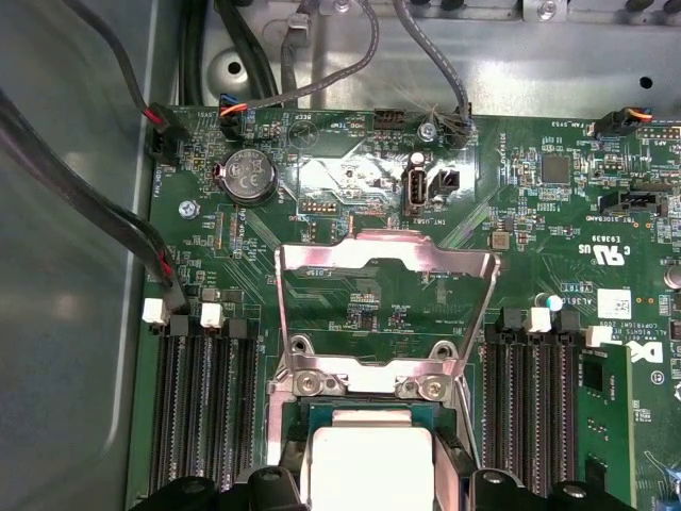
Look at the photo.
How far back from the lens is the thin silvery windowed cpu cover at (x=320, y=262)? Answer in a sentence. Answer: In camera coordinates, the thin silvery windowed cpu cover at (x=320, y=262) has a depth of 0.116 m.
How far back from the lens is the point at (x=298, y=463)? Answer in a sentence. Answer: In camera coordinates, the point at (x=298, y=463) has a depth of 0.122 m.
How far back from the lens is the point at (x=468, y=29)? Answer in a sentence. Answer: In camera coordinates, the point at (x=468, y=29) has a depth of 0.192 m.
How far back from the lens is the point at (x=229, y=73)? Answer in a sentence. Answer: In camera coordinates, the point at (x=229, y=73) has a depth of 0.191 m.
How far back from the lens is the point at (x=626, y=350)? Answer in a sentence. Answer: In camera coordinates, the point at (x=626, y=350) has a depth of 0.130 m.
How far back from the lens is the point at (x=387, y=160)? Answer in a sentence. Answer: In camera coordinates, the point at (x=387, y=160) has a depth of 0.170 m.
